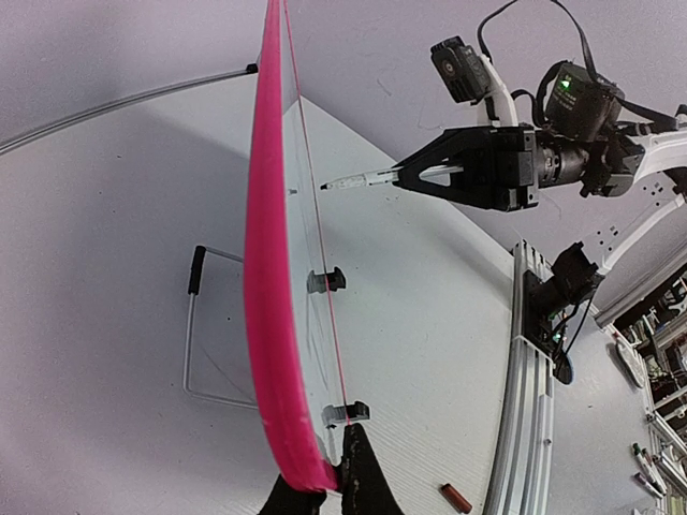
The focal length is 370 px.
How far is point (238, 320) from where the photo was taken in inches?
13.66

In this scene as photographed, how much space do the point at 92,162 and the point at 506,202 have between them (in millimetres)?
457

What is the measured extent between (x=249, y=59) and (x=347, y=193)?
45.9 centimetres

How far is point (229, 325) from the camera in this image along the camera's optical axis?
13.34 inches

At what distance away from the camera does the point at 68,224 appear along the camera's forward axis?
12.31 inches

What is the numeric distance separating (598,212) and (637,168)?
0.43 metres

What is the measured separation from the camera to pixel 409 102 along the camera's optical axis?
2.363 ft

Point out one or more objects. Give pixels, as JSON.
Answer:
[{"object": "wire stand", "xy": [190, 322]}]

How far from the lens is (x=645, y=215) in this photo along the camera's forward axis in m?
0.42

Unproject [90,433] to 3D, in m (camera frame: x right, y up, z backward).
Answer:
(-0.187, -0.140, -0.213)

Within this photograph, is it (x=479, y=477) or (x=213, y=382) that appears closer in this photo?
(x=213, y=382)

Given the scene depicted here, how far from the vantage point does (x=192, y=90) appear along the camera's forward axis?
1.939 feet

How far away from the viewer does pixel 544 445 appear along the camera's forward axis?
0.40m

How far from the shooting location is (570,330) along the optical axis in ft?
2.10

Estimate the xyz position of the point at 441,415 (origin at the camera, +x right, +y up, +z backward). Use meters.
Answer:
(0.123, -0.189, -0.379)

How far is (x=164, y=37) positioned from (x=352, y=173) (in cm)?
41.1

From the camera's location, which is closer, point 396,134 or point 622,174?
point 622,174

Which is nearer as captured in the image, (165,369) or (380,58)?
(165,369)
